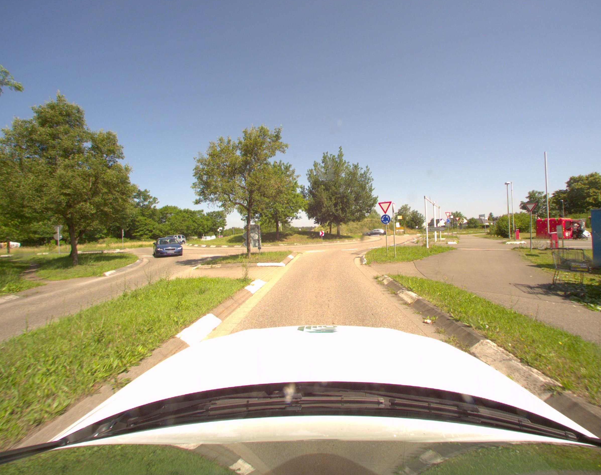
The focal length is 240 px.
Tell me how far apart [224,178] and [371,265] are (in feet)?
25.9

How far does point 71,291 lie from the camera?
816 cm

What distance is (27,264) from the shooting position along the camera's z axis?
58.2 feet

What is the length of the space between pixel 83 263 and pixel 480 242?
3089 cm

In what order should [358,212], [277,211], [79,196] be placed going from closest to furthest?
[79,196]
[277,211]
[358,212]

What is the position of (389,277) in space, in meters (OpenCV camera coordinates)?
(2.77, 1.23, 7.42)

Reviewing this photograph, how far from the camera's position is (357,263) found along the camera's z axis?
39.0 ft

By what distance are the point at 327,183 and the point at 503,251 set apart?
20.2 m

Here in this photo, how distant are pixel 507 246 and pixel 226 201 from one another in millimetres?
19901

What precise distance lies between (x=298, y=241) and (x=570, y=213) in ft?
210

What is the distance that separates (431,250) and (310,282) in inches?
432

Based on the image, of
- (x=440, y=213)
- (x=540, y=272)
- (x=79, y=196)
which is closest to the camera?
(x=540, y=272)

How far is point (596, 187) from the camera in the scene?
46.6 meters

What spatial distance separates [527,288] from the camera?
630 cm

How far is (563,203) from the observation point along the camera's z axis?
170 ft

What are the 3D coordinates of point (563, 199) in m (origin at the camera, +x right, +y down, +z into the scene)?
(55.65, -7.80, 48.22)

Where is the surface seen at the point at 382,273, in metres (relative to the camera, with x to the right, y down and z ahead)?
(2.95, 1.25, 8.55)

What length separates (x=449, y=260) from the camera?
38.8ft

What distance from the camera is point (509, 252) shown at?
13716 millimetres

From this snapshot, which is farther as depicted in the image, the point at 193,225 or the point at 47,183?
the point at 193,225

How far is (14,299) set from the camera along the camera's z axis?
24.8 ft

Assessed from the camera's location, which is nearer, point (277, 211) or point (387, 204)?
point (387, 204)

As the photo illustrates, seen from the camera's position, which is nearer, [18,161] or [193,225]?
[18,161]
